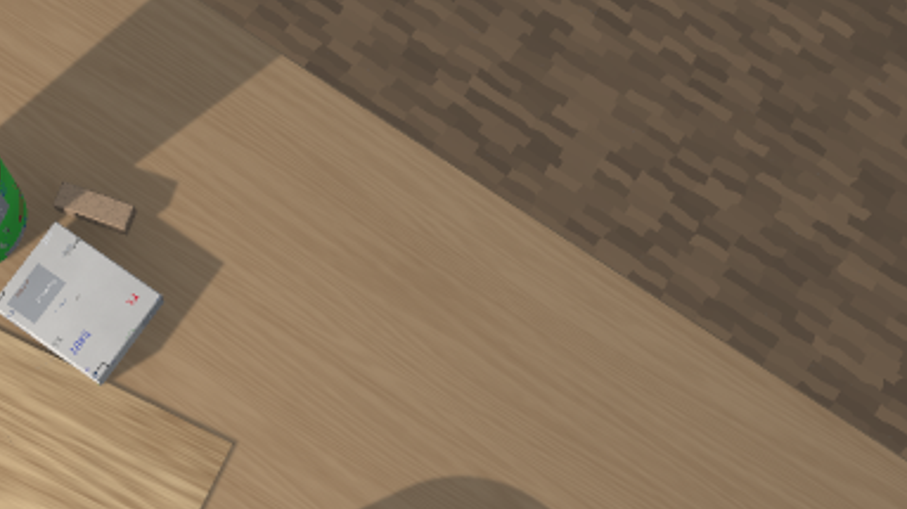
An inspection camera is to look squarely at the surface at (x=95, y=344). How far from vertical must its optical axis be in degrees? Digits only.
0
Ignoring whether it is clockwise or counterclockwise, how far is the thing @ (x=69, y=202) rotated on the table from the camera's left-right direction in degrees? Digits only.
18
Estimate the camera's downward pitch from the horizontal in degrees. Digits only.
75
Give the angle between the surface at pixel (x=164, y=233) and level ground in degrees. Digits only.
0
